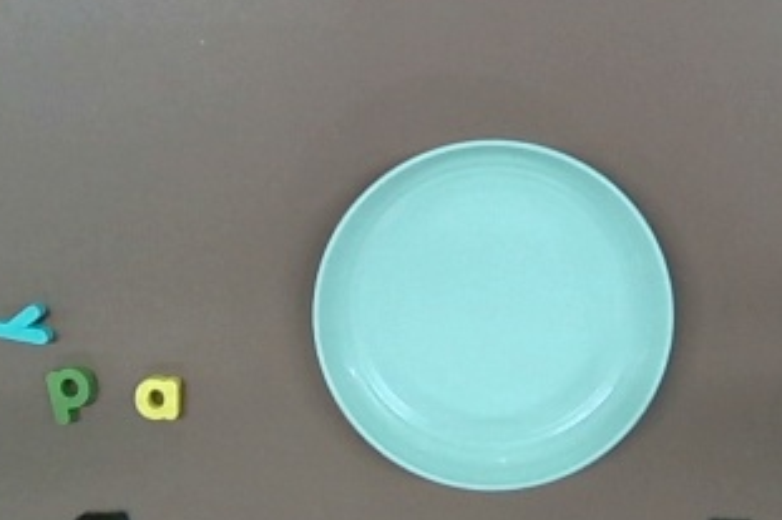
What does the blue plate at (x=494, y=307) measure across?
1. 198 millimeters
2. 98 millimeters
1. 198 millimeters
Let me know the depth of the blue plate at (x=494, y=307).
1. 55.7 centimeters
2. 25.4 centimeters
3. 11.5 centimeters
1. 55.7 centimeters
